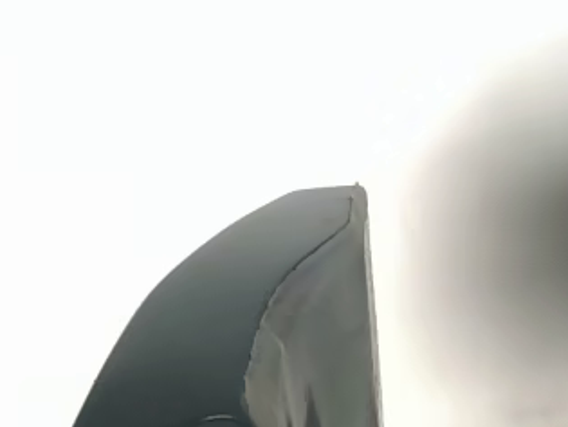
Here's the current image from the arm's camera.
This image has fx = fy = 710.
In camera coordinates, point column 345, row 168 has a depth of 30.3 centimetres.
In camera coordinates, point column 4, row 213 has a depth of 34.4 centimetres.
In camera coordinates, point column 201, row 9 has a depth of 29.4 centimetres.
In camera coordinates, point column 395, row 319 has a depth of 32.0 centimetres.
